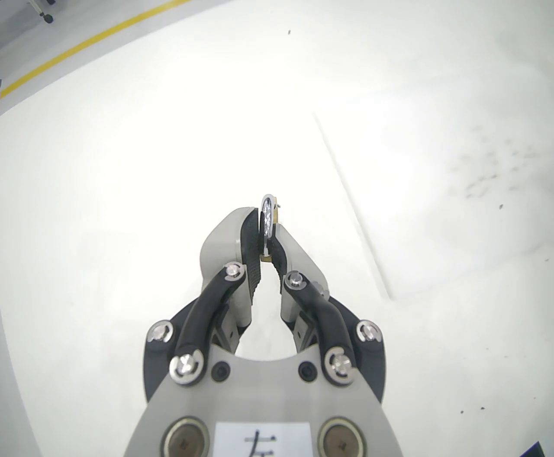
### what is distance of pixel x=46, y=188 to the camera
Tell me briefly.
The estimated depth of pixel x=46, y=188 from the camera is 8 inches.

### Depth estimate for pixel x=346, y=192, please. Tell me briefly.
The camera is separated from pixel x=346, y=192 by 8 inches.

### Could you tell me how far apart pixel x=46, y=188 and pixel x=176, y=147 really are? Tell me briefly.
The segment joining pixel x=46, y=188 and pixel x=176, y=147 has a length of 6 inches.

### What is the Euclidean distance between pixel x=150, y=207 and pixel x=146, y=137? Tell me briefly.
The distance separating pixel x=150, y=207 and pixel x=146, y=137 is roughly 3 inches.

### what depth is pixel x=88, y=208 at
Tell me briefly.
The estimated depth of pixel x=88, y=208 from the camera is 8 inches.

